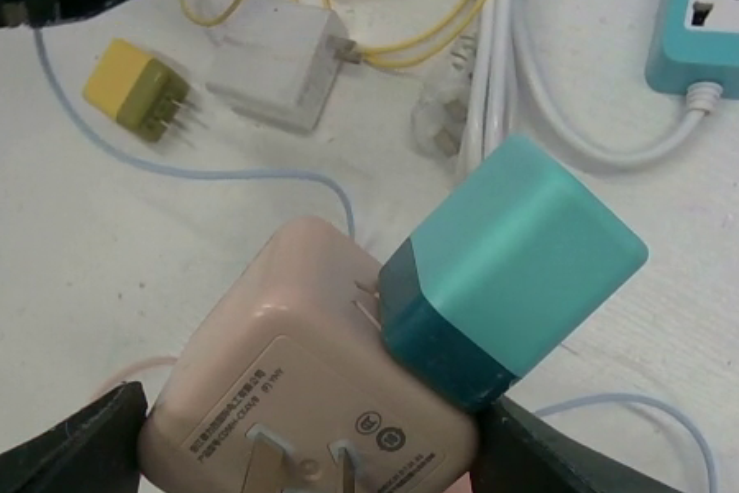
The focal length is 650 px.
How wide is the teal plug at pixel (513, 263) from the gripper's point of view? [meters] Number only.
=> 0.045
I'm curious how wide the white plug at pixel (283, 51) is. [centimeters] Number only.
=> 6.1
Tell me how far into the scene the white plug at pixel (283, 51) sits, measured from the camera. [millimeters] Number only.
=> 321
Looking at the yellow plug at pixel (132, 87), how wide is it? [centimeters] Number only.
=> 4.9
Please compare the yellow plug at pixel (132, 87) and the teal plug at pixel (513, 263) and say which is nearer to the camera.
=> teal plug
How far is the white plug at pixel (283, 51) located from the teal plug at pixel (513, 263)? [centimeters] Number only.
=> 24.5
